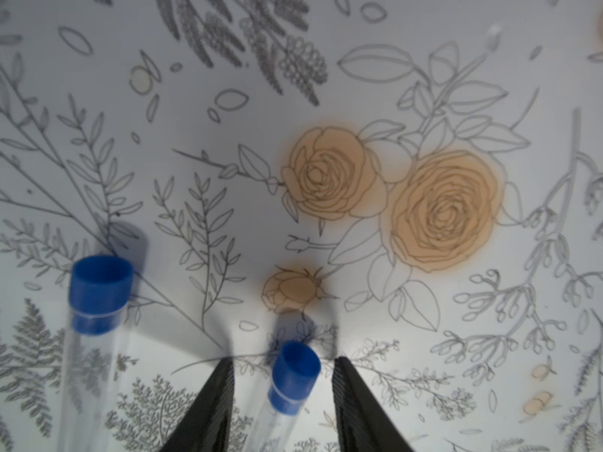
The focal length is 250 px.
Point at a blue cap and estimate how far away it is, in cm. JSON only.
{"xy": [297, 366], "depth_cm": 8.7}
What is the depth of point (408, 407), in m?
0.111
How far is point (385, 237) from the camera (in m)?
0.085
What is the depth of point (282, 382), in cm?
8.7
